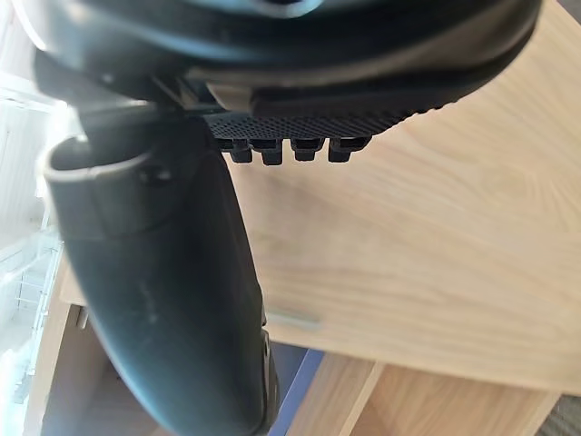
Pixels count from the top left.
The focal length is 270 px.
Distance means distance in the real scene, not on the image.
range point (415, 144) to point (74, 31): 29cm.
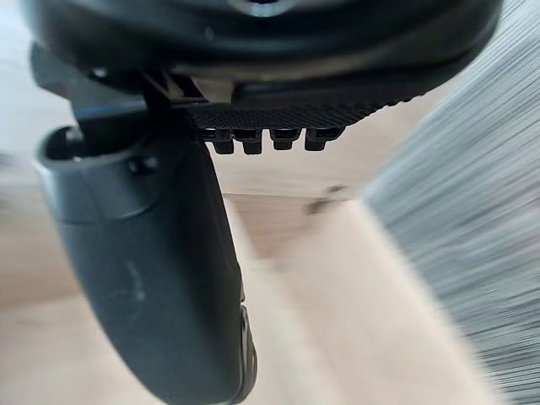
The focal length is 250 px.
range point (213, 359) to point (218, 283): 2cm.
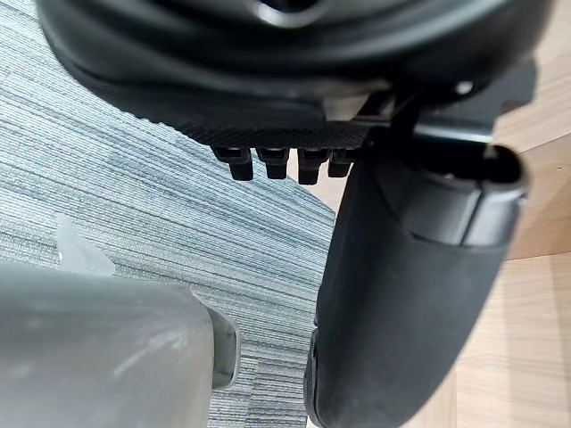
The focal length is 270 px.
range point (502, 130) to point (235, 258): 44cm.
